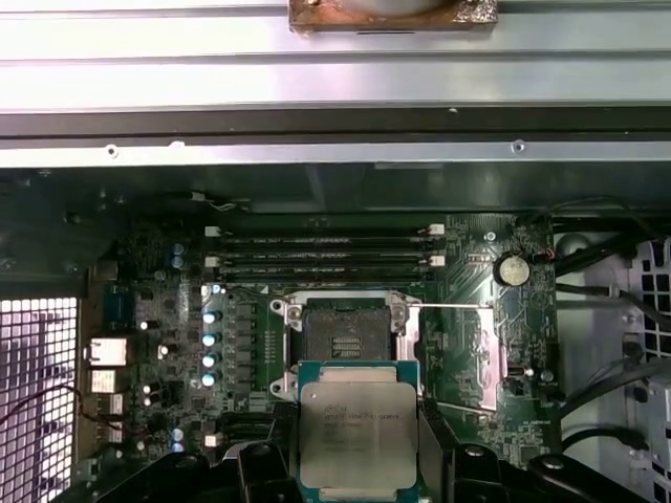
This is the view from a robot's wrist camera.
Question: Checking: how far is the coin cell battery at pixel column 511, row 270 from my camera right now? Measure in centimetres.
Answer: Estimated at 27.8 centimetres.

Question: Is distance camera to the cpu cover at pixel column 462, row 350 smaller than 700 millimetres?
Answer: yes

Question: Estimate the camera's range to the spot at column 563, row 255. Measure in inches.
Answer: Roughly 11.7 inches from the viewpoint.

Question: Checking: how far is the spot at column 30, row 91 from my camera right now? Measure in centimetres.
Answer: Its depth is about 31.8 centimetres.

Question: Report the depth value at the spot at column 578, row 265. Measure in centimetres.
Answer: 29.1 centimetres, roughly.

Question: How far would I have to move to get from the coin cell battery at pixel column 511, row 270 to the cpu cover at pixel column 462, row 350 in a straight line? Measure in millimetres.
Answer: Straight line: 62 millimetres.

